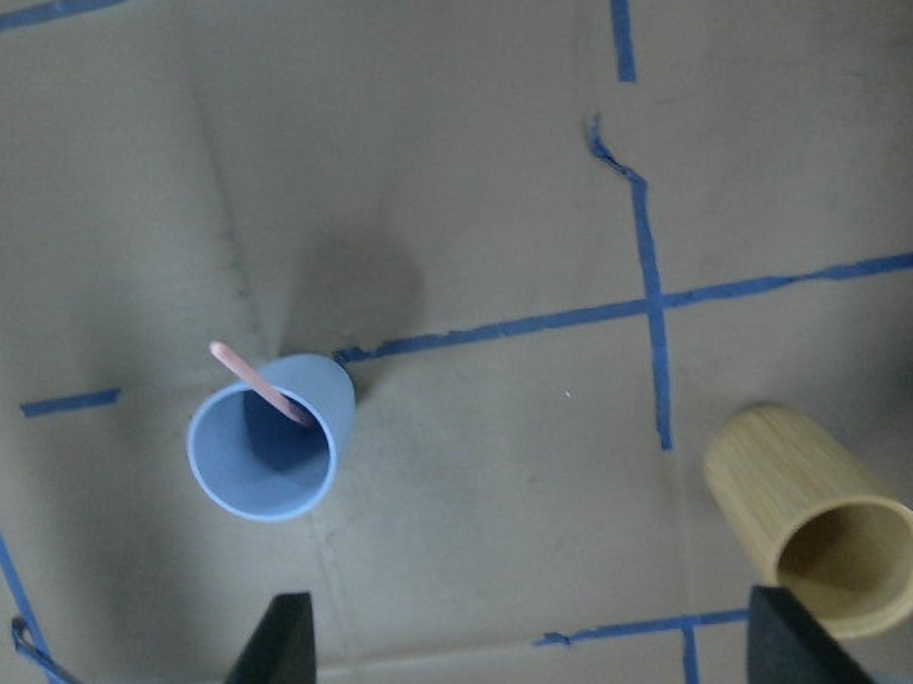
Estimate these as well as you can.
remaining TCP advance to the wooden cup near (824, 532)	265 mm
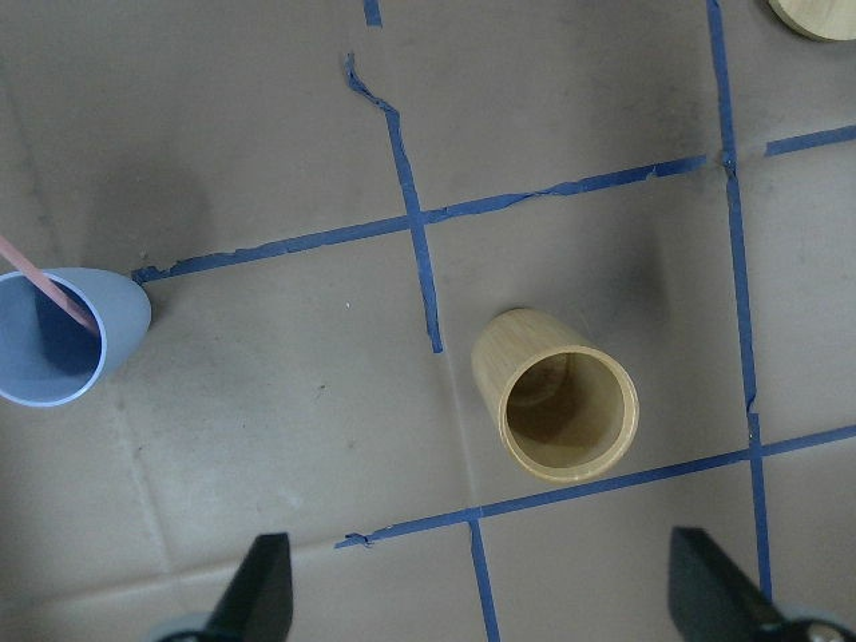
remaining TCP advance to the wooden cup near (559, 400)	291 mm
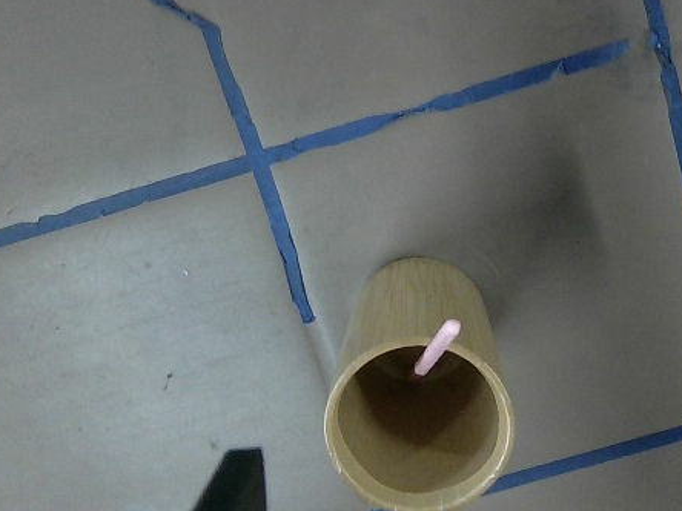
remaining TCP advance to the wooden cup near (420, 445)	187 mm
